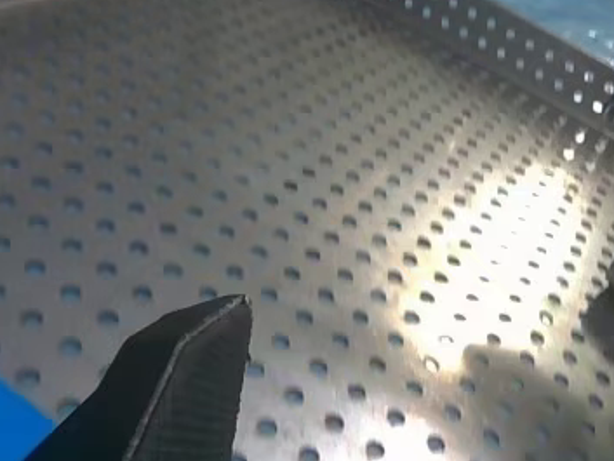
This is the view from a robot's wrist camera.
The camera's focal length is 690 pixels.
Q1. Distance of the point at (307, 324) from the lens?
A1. Estimated at 23.3 cm.

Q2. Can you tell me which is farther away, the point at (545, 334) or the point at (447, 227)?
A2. The point at (447, 227) is the farther one.

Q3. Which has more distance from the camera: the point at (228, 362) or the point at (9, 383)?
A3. the point at (9, 383)

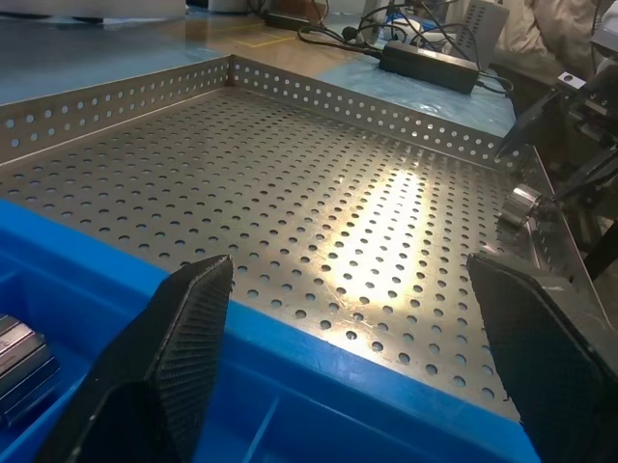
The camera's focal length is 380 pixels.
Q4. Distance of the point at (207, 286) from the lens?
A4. Estimated at 8.7 cm.

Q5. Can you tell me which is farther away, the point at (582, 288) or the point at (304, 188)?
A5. The point at (304, 188) is the farther one.

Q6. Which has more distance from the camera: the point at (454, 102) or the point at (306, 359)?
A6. the point at (454, 102)

